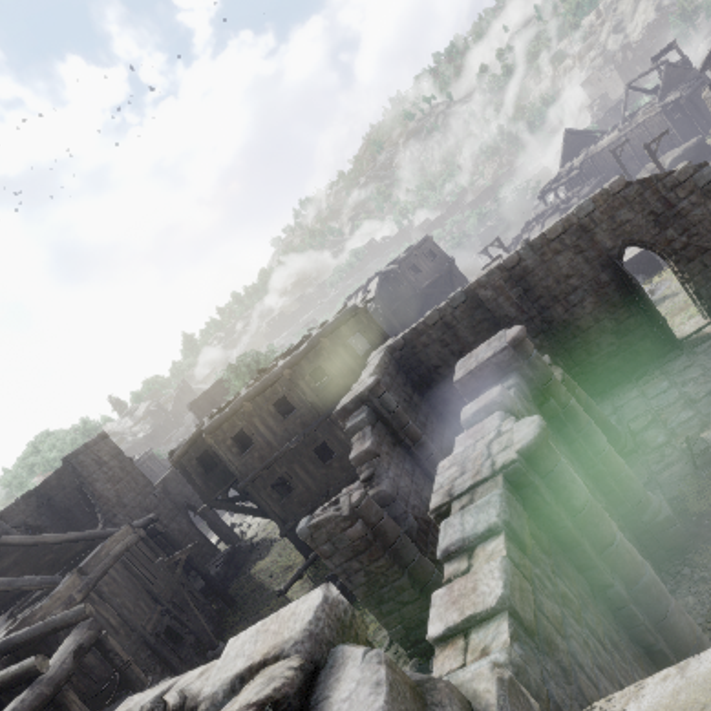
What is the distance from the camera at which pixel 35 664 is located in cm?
1302

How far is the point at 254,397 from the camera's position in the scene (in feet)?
86.6

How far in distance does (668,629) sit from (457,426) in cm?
1542

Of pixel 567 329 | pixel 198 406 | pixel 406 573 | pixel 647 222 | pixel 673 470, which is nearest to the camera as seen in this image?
pixel 406 573

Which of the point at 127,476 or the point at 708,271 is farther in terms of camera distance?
the point at 127,476

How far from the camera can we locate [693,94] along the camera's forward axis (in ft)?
189

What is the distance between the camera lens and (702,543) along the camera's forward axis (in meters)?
11.1

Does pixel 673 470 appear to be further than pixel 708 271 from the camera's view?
No

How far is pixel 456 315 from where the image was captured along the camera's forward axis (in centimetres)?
2125

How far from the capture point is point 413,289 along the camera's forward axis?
4882 centimetres

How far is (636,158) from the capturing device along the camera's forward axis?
59431 mm

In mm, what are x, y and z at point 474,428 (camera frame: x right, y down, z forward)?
(1706, 1055, 8154)

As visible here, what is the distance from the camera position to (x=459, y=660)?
4.32 m

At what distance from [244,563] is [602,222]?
26.7m

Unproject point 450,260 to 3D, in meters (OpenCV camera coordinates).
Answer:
(8.41, -8.14, 50.78)

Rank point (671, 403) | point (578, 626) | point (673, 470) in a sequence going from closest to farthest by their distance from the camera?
point (578, 626) → point (673, 470) → point (671, 403)

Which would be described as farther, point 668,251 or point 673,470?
point 668,251

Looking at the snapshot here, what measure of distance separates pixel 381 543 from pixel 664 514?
6.00m

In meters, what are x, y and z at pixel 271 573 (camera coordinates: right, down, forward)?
(-4.14, 11.00, 29.32)

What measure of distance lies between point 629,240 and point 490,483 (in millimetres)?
15730

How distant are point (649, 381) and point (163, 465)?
60304 mm

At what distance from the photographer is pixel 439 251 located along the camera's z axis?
167 feet

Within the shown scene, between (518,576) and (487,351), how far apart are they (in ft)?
22.5
